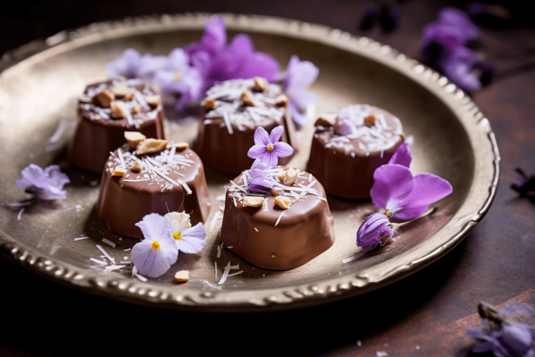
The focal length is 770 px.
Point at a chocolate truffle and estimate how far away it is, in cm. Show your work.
Pixel: (277, 223)
Endpoints: (222, 223), (333, 222)
Span in the image = √((333 - 222)² + (223 - 222)²) = 111 px
Actual span ≈ 3.2 cm
Depth = focal length × actual span / span in the image = 770 × 3.2 / 111 = 22.2 cm
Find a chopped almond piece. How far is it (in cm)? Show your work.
Pixel: (151, 146)
Endpoints: (135, 149), (167, 141)
Span in the image = √((167 - 135)² + (149 - 141)²) = 33 px
Actual span ≈ 1.0 cm
Depth = focal length × actual span / span in the image = 770 × 1.0 / 33 = 23.3 cm
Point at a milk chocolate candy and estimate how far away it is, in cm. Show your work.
Pixel: (152, 188)
Endpoints: (97, 201), (204, 176)
Span in the image = √((204 - 97)² + (201 - 176)²) = 110 px
Actual span ≈ 3.3 cm
Depth = focal length × actual span / span in the image = 770 × 3.3 / 110 = 23.1 cm
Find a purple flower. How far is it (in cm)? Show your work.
Pixel: (406, 187)
Endpoints: (374, 180), (445, 196)
Span in the image = √((445 - 374)² + (196 - 180)²) = 73 px
Actual span ≈ 2.2 cm
Depth = focal length × actual span / span in the image = 770 × 2.2 / 73 = 23.2 cm
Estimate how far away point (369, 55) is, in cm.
29.7
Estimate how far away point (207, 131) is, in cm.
25.9
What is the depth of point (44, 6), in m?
0.358
